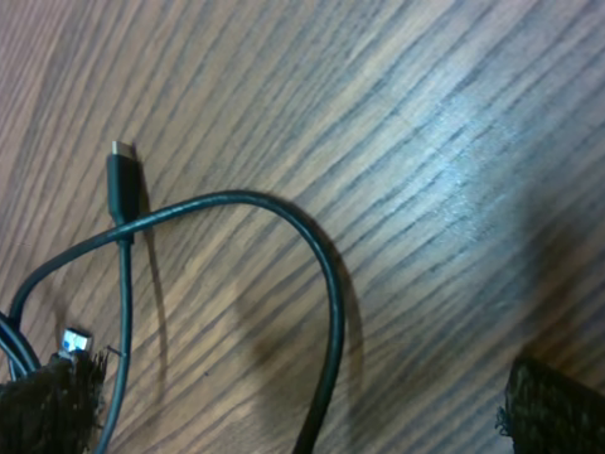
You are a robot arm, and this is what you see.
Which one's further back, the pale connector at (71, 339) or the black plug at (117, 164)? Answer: pale connector
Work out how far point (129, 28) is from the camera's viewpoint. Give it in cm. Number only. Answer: 16.4
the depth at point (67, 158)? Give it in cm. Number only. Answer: 18.6
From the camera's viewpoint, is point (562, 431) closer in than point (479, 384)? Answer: Yes
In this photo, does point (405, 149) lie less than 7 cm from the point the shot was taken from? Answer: No
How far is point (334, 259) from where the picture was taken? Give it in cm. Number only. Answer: 13.0
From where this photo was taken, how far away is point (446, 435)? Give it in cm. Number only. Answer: 11.8
